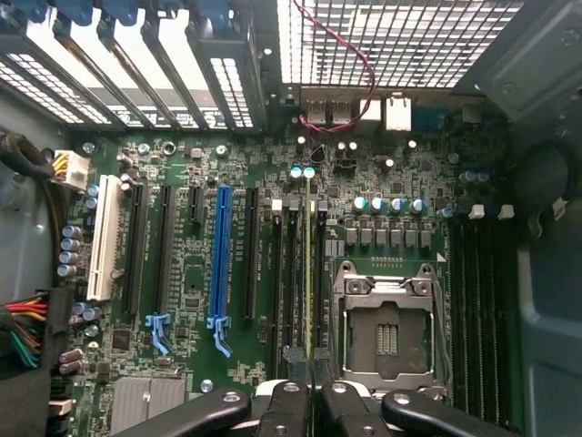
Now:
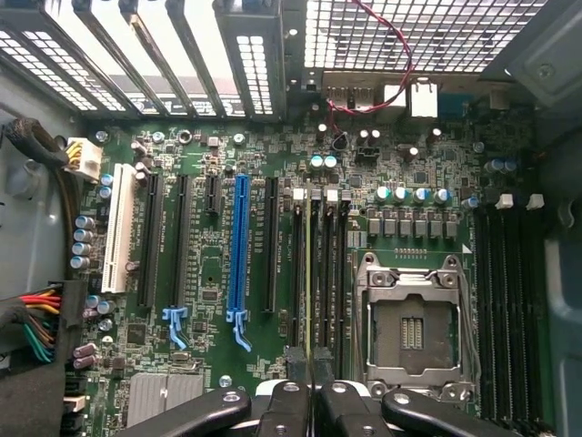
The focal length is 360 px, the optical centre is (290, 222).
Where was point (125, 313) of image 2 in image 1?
[111, 319]
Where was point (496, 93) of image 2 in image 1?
[468, 107]
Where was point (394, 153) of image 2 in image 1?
[371, 164]
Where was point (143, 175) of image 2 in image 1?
[128, 186]
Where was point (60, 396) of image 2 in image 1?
[45, 400]
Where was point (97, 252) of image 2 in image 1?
[84, 260]
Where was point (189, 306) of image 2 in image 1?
[172, 312]
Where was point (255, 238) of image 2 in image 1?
[237, 246]
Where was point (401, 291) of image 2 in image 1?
[376, 299]
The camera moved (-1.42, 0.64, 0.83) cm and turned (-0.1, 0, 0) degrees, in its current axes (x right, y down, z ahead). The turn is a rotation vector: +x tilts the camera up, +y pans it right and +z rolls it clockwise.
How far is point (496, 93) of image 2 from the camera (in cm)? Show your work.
Match in image 1: (468, 107)
Lens distortion: small
Corrected for the turn = (468, 107) rotated by (0.1, 0, 0) degrees = (468, 106)
Disparity in x = 468 - 496 = -28 px
Pixels from centre = 468 - 290 = 178 px
Depth = (focal length * move right - pixels from centre * move ahead) / disparity = (360 * (-1.42) - 178 * 0.83) / (-28) = (-511.2 - 147.74) / (-28) = -658.94 / (-28) = 23.5 cm
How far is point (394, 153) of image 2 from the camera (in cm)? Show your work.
Match in image 1: (371, 164)
Lens distortion: small
Corrected for the turn = (371, 164) rotated by (0.1, 0, 0) degrees = (371, 163)
Disparity in x = 371 - 394 = -23 px
Pixels from centre = 371 - 290 = 81 px
Depth = (focal length * move right - pixels from centre * move ahead) / disparity = (360 * (-1.42) - 81 * 0.83) / (-23) = (-511.2 - 67.23) / (-23) = -578.43 / (-23) = 25.1 cm
